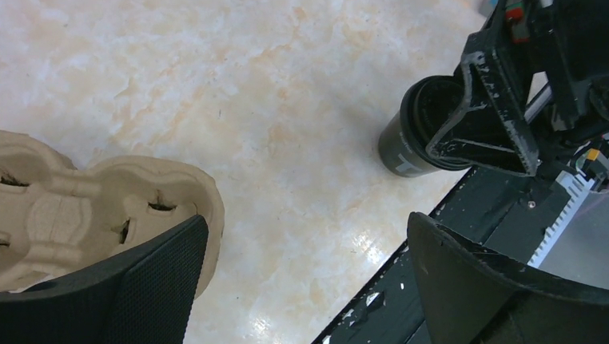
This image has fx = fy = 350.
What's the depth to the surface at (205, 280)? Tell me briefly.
Depth: 24.4cm.
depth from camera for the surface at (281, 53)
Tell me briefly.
It's roughly 39.9cm from the lens.
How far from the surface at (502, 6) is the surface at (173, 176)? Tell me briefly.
23.1cm or so.
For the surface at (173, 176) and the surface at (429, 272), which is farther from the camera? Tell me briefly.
It would be the surface at (173, 176).
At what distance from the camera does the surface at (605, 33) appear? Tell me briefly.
About 17.2cm from the camera.
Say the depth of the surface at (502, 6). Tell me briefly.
Roughly 17.8cm from the viewpoint.
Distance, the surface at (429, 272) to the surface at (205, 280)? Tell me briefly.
Estimated: 17.4cm.
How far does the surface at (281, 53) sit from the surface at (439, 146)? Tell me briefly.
Around 21.8cm.
